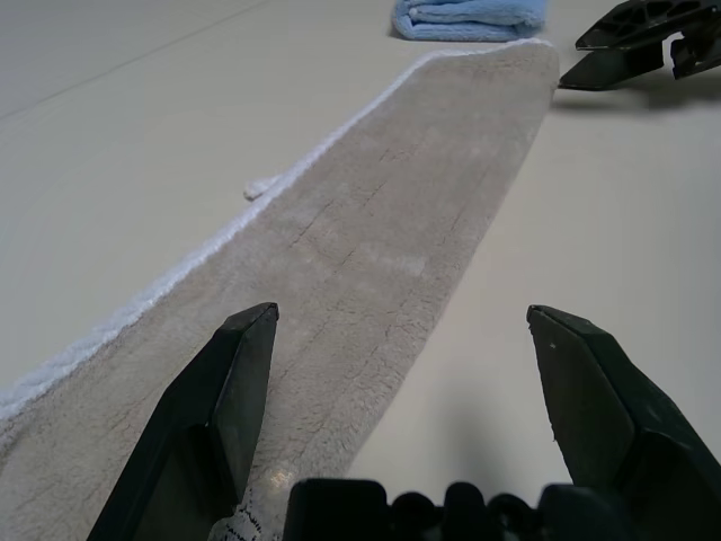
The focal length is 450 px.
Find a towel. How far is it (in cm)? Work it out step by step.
Position in the image: (419, 19)
Endpoints: (393, 20), (543, 20)
Apparent size = 543 - 393 = 150 px
Physical size ≈ 14.9 cm
Depth = focal length * physical size / apparent size = 450 * 14.9 / 150 = 44.7 cm
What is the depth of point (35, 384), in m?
0.186
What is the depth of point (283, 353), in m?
0.190
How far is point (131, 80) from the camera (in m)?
0.407
